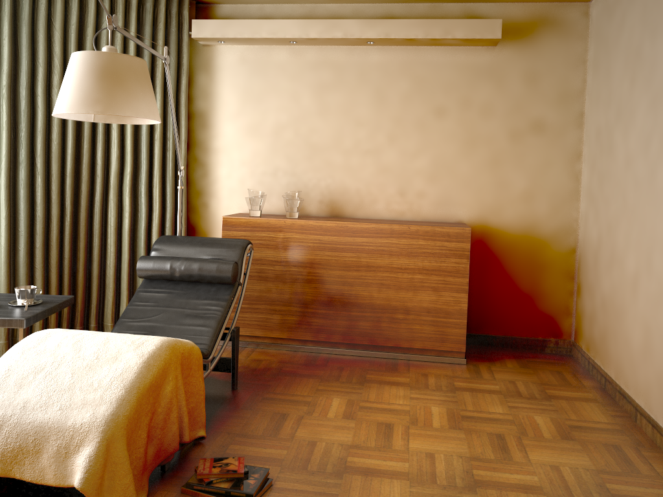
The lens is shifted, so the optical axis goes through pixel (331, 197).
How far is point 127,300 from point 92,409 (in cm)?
217

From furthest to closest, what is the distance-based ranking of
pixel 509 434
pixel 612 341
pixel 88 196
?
pixel 88 196
pixel 612 341
pixel 509 434

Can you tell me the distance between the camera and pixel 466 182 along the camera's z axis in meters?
4.13

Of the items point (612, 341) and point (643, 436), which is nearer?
point (643, 436)

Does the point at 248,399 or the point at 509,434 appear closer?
the point at 509,434

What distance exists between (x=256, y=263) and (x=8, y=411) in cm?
209

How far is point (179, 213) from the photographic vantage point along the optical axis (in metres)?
3.69

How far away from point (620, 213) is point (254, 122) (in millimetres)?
2565

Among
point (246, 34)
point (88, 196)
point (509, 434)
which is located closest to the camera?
point (509, 434)

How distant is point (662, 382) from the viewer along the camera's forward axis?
8.68ft

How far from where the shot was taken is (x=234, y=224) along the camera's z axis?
3.92 m

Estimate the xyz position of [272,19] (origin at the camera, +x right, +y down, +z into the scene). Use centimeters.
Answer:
(-42, -126, 405)

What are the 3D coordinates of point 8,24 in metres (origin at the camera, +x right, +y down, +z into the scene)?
(-1.95, -1.04, 3.44)

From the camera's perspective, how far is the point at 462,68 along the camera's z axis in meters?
4.11

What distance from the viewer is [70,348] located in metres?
2.21

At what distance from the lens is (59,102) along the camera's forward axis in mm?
2375

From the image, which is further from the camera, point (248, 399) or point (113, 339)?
point (248, 399)

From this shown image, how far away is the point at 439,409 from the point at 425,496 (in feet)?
2.78

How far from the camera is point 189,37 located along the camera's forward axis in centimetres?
418

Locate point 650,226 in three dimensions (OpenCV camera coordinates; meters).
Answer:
(1.59, 0.15, 2.85)

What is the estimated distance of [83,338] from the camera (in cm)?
229

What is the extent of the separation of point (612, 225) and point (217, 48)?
9.86ft

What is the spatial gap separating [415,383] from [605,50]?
239cm
